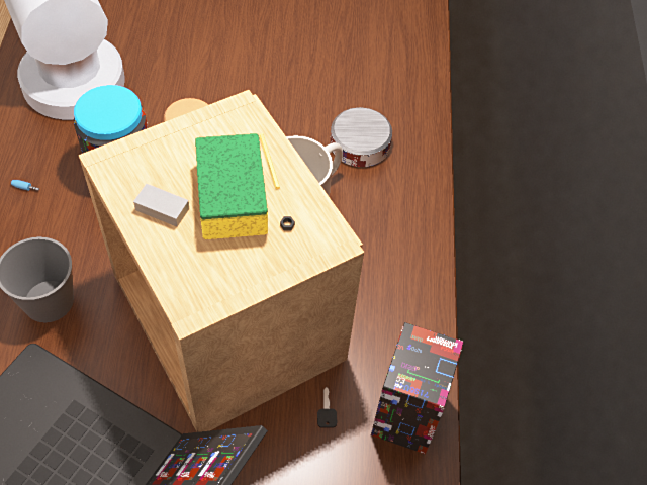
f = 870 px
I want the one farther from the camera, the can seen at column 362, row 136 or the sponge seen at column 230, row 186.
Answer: Probably the can.
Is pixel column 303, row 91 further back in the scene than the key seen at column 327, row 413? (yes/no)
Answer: yes
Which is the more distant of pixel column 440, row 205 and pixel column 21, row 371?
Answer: Pixel column 440, row 205 sits farther back.
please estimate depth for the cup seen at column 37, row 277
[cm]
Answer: I'd estimate 106.1 cm.
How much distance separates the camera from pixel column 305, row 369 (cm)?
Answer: 98.9 cm.
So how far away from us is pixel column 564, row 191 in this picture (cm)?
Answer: It's about 94.1 cm away.
